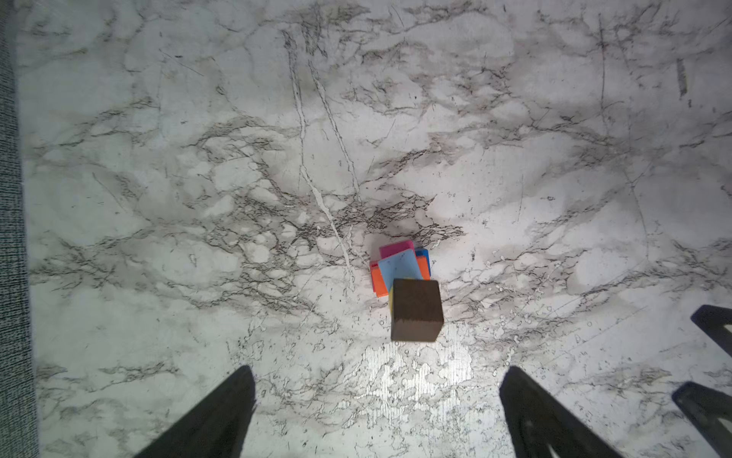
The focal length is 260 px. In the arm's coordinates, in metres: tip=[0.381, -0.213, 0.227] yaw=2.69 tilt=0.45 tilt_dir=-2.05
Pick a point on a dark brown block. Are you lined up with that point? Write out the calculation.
Dark brown block: pixel (418, 320)
Where the gripper would land: (371, 283)
Error right in the picture: about 0.026 m
Error up in the picture: about 0.004 m
Picture right, in the arm's axes = (cos(yaw), sin(yaw)) = (cos(2.69), sin(2.69)) = (-0.900, 0.436)
Picture up, in the arm's axes = (-sin(yaw), cos(yaw)) = (-0.436, -0.900)
Move = error right * picture right + error up * picture up = 0.026 * (-0.900, 0.436) + 0.004 * (-0.436, -0.900) = (-0.025, 0.008) m
New position = tip + move = (0.381, -0.213) + (-0.025, 0.008) = (0.356, -0.205) m
Distance to move = sqrt((-0.025)^2 + 0.008^2) = 0.026 m
Lined up (within 0.02 m)? 0.026 >= 0.02, so no
